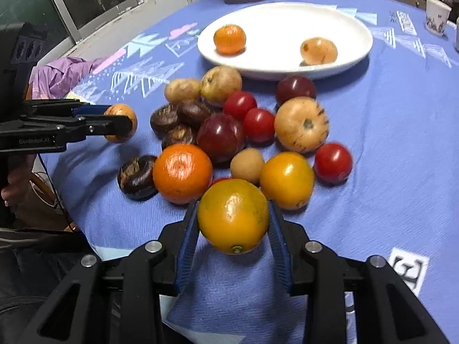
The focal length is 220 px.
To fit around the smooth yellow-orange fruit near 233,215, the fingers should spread 3.7 centimetres.
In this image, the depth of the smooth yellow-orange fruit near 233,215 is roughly 9.6 centimetres.
